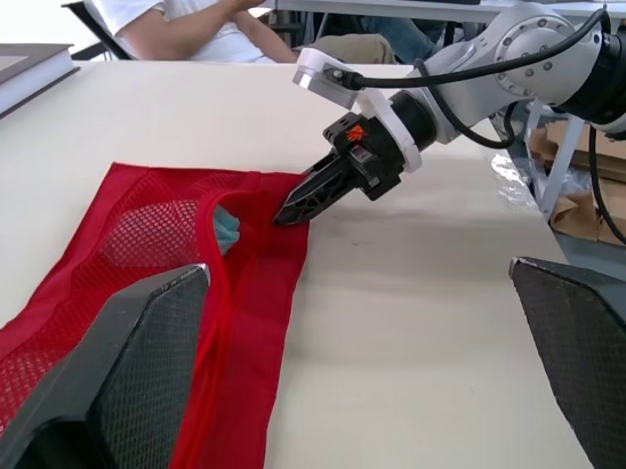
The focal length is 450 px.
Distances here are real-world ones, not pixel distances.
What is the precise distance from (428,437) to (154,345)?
184mm

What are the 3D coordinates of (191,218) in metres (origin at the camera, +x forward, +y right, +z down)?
(0.293, -0.079, -0.010)

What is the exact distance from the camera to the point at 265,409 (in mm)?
221

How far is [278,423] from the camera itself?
0.222 meters

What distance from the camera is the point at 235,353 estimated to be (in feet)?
0.802

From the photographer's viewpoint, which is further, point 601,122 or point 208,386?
point 601,122

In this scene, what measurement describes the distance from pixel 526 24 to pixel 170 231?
262mm

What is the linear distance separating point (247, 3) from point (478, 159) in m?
0.817

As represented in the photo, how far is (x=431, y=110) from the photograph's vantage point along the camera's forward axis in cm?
31.6

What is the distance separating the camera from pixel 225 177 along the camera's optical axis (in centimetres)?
35.7

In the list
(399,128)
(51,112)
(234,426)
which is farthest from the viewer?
(51,112)

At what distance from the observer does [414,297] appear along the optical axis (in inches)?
11.52

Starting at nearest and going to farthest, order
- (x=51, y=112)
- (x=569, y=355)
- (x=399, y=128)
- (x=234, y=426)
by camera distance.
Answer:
(x=569, y=355), (x=234, y=426), (x=399, y=128), (x=51, y=112)

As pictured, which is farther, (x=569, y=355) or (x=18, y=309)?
(x=18, y=309)

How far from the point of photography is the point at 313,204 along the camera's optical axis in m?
0.327

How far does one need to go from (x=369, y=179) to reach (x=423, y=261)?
70mm

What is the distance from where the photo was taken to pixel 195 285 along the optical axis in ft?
0.314

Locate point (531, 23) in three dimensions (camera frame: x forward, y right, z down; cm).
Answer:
(27.7, 13.7, -13.3)

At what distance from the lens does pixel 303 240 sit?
0.329m

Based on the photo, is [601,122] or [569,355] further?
[601,122]

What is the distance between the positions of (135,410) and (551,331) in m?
0.076

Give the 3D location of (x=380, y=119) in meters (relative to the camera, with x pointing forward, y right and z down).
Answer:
(0.297, 0.045, -0.076)

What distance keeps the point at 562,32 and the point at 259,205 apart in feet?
0.755
